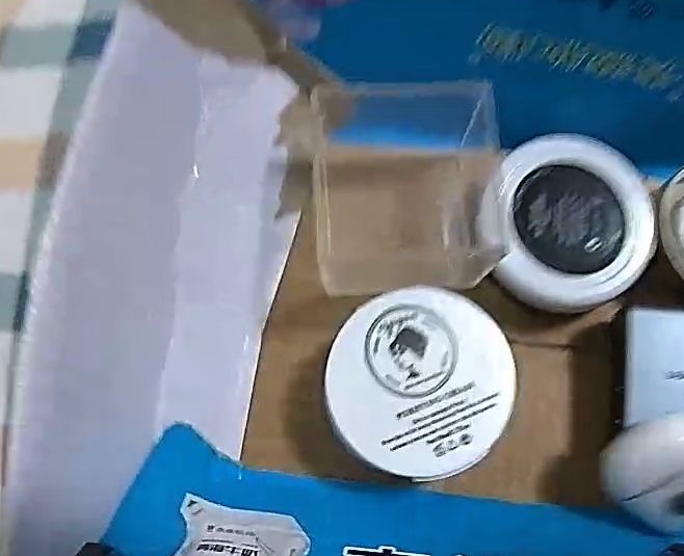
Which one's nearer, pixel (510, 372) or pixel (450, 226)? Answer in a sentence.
When pixel (510, 372) and pixel (450, 226) are compared by distance to the camera, the closer is pixel (510, 372).
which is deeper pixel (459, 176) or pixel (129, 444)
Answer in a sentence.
Seen from the camera, of pixel (459, 176) and pixel (129, 444) the further one is pixel (459, 176).
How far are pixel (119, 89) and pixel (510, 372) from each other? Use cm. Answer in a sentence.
The distance of pixel (119, 89) from pixel (510, 372) is about 16.3 cm.
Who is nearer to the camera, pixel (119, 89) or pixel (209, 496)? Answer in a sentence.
Out of pixel (119, 89) and pixel (209, 496), closest to the camera is pixel (119, 89).
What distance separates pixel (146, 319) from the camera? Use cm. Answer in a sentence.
The estimated depth of pixel (146, 319) from the camera is 21.8 cm.
